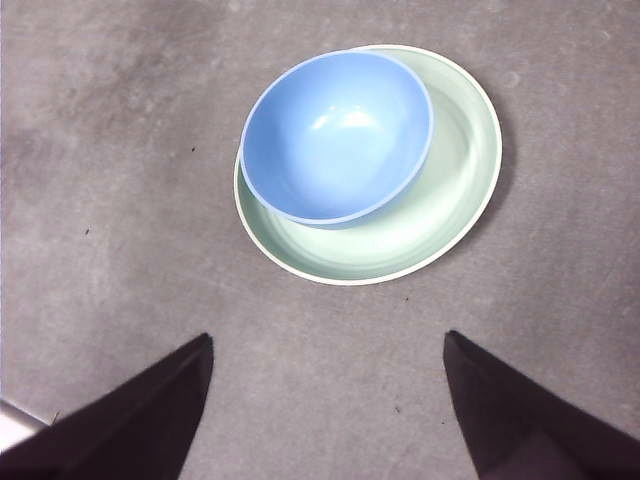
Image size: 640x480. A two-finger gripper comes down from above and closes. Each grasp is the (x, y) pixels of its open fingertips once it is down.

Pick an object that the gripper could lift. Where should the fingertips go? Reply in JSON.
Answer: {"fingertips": [[248, 201], [332, 159]]}

